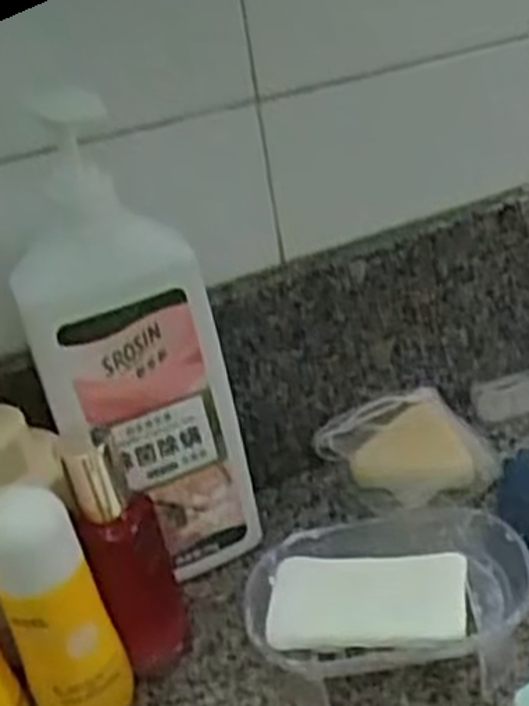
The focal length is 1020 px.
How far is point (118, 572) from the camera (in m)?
0.549
